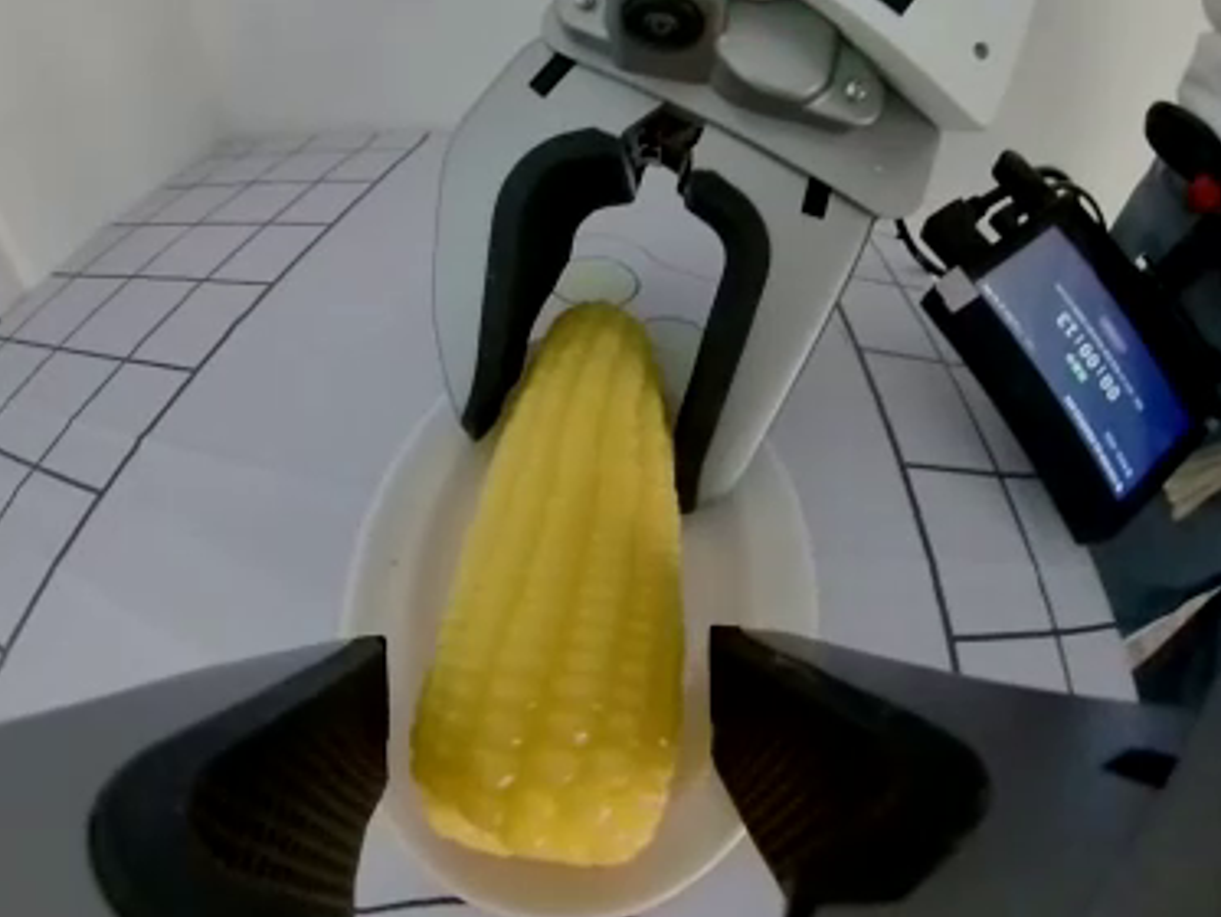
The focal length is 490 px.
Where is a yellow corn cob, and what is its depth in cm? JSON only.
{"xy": [545, 738], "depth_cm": 6.4}
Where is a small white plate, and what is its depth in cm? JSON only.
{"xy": [747, 545], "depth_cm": 13.6}
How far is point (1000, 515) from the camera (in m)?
0.14
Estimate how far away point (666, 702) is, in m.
0.07
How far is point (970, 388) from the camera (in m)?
0.19
